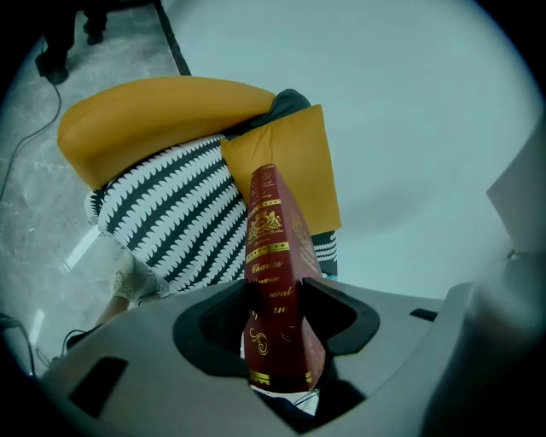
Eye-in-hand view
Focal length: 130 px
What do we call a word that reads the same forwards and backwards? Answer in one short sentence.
It is called a palindrome.
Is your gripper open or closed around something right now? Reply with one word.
Closed
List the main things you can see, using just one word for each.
Book, cushions, chair, cables, shoes
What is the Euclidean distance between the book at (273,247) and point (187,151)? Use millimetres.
around 354 mm
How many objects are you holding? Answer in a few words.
Just one object
